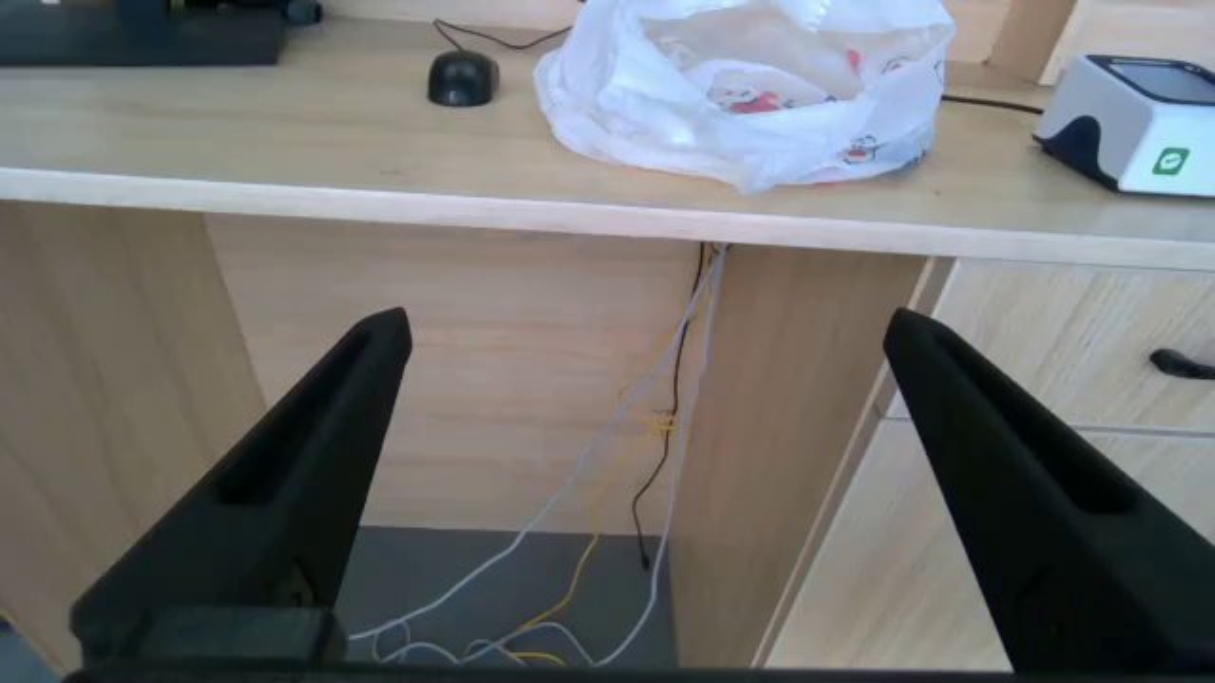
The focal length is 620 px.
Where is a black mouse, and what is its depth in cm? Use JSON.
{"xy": [462, 86], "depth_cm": 47.1}
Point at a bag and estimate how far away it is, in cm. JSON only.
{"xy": [756, 93], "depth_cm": 45.8}
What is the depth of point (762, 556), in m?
0.663
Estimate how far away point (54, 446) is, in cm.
61.9
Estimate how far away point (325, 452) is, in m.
0.090
